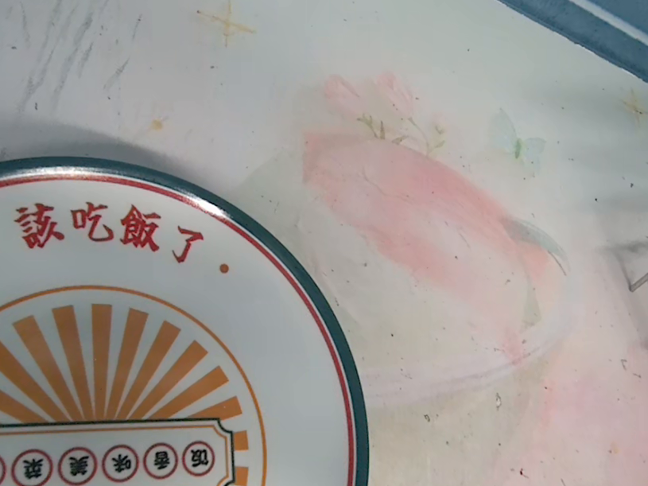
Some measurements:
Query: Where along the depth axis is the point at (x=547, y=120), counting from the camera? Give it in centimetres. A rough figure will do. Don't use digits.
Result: thirty-nine centimetres
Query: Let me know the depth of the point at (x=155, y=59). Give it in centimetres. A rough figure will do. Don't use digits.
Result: twenty-eight centimetres
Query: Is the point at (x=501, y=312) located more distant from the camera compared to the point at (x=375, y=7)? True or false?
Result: false
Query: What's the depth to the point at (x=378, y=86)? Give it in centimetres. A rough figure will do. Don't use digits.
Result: thirty-four centimetres
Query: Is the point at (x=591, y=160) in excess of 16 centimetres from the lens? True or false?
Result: true
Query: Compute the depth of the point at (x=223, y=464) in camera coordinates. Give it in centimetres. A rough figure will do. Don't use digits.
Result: eighteen centimetres
